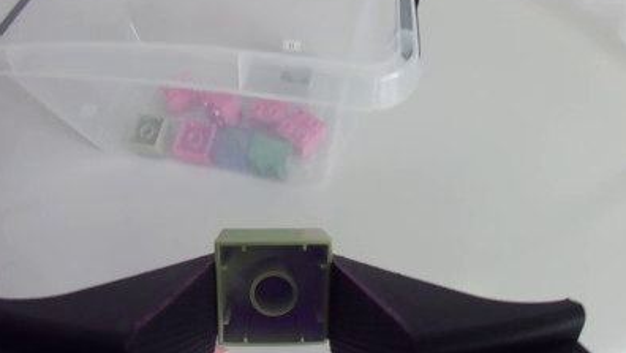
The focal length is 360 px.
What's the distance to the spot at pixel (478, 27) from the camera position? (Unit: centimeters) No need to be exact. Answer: About 40 centimeters.
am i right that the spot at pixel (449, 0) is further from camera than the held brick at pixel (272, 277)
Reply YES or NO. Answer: YES.
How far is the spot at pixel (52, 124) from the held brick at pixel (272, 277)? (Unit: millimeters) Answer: About 369 millimeters, straight-line.
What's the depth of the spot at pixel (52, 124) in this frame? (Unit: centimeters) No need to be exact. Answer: 32 centimeters from the camera.
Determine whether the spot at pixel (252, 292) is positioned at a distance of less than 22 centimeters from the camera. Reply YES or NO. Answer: YES.
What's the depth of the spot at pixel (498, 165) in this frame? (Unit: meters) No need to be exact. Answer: Close to 0.32 meters.
